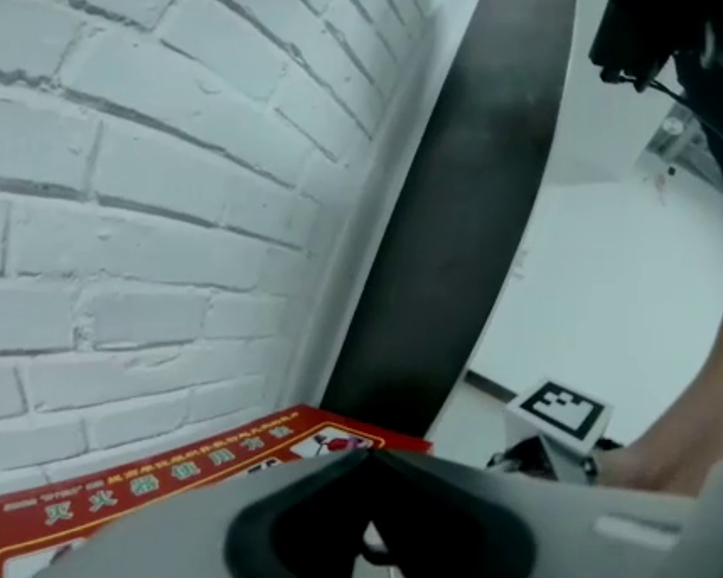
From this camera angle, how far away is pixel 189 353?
241 mm

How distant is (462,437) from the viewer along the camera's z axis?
2.243 m

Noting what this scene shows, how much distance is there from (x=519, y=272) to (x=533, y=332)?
720mm

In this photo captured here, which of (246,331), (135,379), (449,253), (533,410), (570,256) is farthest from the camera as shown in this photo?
(570,256)

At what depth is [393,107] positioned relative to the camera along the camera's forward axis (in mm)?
359

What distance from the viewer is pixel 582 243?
241.0 centimetres

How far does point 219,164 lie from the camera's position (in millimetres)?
208

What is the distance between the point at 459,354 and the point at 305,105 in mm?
372

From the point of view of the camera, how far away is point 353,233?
0.386 m

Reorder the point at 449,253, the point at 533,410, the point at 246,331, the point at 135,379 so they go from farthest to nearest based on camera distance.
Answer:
the point at 449,253 → the point at 246,331 → the point at 135,379 → the point at 533,410

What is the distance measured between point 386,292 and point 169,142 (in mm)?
338

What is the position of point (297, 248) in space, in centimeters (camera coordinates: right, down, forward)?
(-8.3, -5.4, 32.6)

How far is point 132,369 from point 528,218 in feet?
1.648

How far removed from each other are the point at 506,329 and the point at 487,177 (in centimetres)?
277.9

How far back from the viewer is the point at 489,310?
1.092ft

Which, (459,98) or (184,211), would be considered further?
(459,98)

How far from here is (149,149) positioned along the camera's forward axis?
153 mm

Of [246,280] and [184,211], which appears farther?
[246,280]

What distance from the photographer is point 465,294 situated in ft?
1.150

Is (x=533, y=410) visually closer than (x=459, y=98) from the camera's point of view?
Yes

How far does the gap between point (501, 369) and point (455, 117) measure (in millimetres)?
2825

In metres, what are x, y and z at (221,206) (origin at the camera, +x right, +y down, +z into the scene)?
(-0.133, -0.083, 0.225)

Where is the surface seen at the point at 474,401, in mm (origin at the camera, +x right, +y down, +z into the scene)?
(1250, 1206, 2482)
